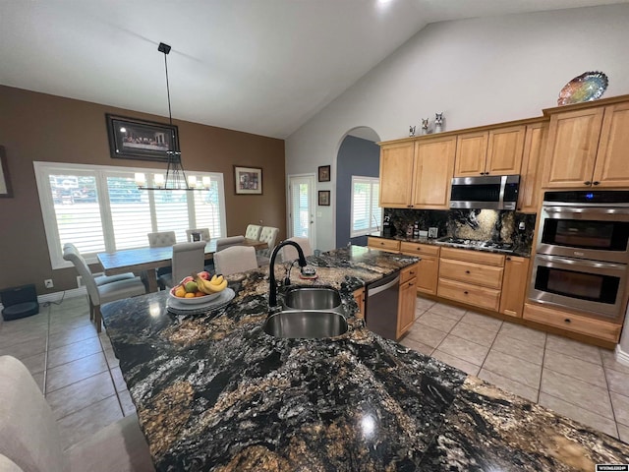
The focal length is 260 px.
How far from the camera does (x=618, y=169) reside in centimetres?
231

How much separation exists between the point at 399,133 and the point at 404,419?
423cm

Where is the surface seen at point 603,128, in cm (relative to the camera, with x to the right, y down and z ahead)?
(265, -99, 234)

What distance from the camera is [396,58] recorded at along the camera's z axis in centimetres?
412

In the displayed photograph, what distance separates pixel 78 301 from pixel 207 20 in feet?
13.7

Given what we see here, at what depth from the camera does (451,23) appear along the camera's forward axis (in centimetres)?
352

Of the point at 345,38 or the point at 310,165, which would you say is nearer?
the point at 345,38

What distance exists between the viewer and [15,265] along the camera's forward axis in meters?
3.46

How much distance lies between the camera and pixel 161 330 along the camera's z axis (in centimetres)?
126

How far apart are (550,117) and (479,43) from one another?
4.99 feet

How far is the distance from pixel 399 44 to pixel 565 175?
3.05 metres

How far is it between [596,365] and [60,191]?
662 centimetres

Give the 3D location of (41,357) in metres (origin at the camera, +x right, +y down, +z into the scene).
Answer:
(-2.63, 1.17, 2.46)

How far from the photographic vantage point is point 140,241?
4371mm

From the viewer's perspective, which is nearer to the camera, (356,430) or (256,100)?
(356,430)

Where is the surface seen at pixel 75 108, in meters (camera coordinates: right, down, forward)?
(-3.44, -1.83, 3.67)

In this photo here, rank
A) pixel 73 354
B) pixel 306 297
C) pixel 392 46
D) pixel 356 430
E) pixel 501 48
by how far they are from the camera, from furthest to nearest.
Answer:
1. pixel 392 46
2. pixel 501 48
3. pixel 73 354
4. pixel 306 297
5. pixel 356 430

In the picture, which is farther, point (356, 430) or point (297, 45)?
point (297, 45)

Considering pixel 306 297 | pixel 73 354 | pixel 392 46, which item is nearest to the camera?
pixel 306 297

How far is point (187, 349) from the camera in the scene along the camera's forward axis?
110 centimetres

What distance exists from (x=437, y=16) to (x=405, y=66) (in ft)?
2.24

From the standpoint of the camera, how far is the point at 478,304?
129 inches

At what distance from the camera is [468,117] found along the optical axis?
11.5 ft
